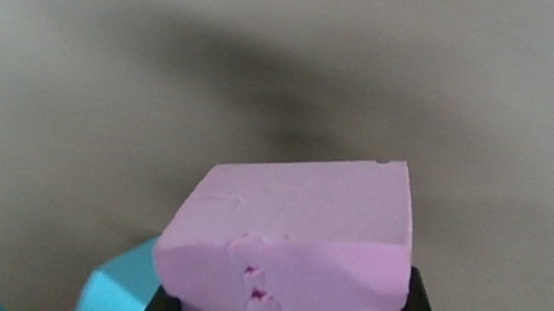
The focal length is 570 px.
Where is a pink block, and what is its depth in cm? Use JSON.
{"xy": [290, 251], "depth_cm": 13.0}
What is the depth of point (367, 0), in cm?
29.6
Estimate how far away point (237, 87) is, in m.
0.318
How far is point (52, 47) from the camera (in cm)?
35.3
